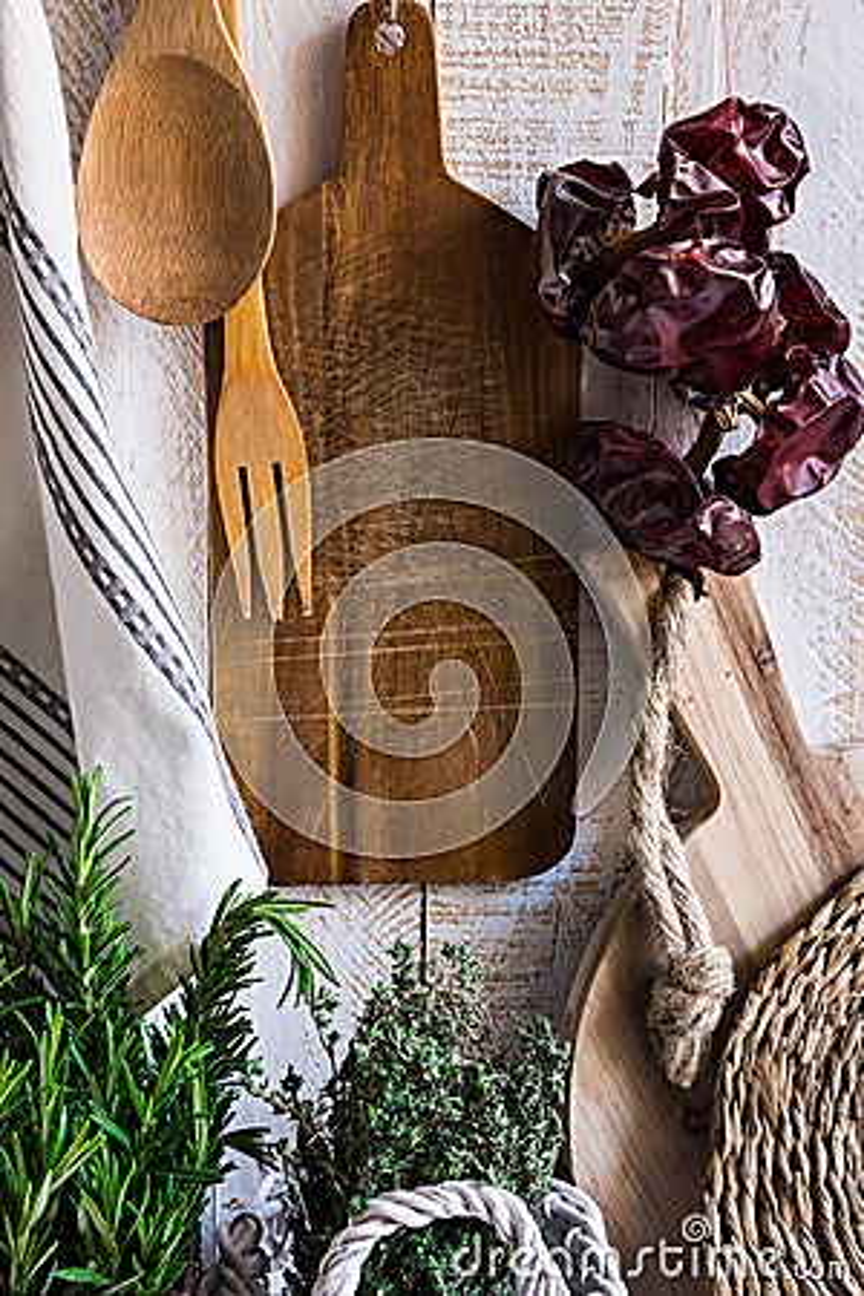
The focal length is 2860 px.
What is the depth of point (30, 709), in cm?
121.0
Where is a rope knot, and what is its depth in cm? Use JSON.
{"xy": [689, 1009], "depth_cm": 122.8}
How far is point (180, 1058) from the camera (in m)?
1.056
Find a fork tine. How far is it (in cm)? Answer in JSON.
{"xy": [234, 534], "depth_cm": 124.5}
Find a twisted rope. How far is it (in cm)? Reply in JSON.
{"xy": [666, 868], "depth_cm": 123.8}
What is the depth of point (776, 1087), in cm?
124.3
